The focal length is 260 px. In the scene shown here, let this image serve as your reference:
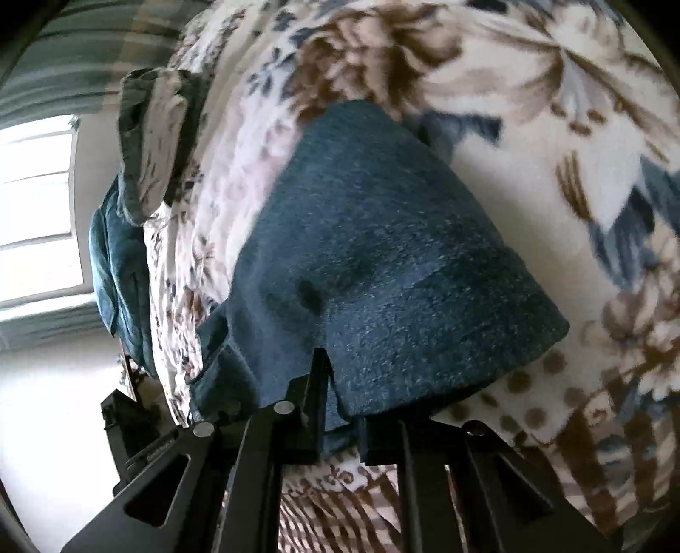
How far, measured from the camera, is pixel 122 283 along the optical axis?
71.2 cm

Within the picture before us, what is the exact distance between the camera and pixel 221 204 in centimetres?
25.8

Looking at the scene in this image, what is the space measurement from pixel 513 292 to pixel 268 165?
0.193m

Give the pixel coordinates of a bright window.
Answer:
[34, 213]

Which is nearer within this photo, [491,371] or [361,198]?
[491,371]

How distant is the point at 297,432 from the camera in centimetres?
7.2

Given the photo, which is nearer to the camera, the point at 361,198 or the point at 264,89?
the point at 361,198

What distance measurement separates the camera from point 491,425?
0.318 ft

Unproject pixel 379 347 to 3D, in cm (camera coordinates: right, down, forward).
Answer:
(1.4, 1.9, 8.4)

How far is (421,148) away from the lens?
0.093m

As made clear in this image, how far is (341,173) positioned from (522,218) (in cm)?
7.8

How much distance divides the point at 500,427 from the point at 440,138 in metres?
0.140

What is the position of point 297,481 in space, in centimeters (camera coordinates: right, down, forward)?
(-4.4, 21.2, 23.5)

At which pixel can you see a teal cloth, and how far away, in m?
(119, 272), 0.690 m

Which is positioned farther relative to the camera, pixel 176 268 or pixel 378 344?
pixel 176 268

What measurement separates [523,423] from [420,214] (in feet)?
0.338

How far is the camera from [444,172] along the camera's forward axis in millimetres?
89

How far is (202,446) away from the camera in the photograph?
0.196 ft

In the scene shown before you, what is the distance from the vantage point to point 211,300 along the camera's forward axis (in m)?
0.305

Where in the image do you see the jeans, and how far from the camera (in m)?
[383,264], 0.090 m
